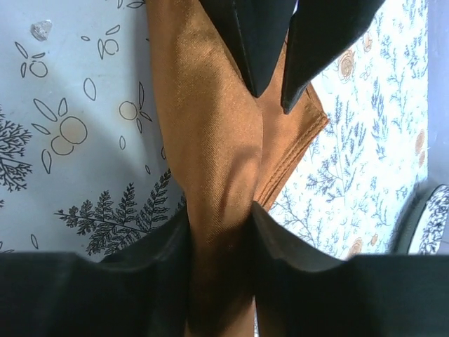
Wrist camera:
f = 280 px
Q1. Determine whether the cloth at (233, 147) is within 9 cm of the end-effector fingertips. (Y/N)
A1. Y.

